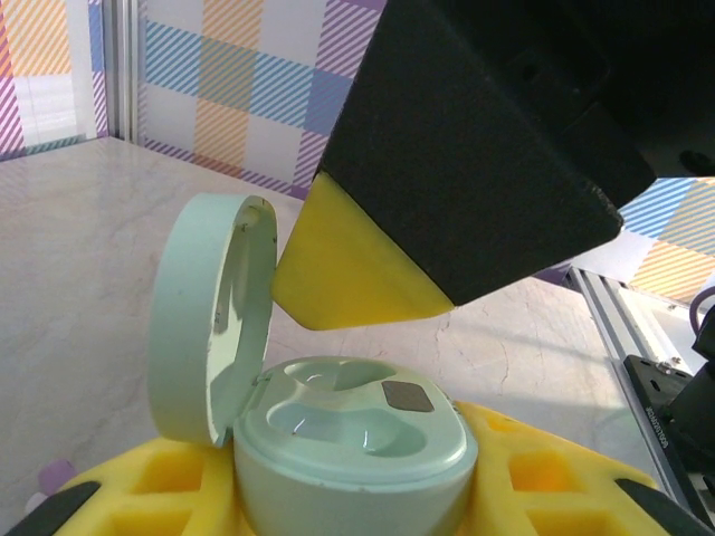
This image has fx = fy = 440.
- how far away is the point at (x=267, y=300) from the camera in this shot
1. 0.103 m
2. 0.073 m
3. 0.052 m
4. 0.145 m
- 1. 0.103 m
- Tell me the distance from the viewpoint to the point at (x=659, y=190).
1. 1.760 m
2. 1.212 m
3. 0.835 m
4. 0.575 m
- 4. 0.575 m
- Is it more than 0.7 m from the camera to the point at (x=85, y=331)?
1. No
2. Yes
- 1. No
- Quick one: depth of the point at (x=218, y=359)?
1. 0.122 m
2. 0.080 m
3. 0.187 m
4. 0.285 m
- 2. 0.080 m
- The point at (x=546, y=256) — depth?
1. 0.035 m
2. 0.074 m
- 2. 0.074 m
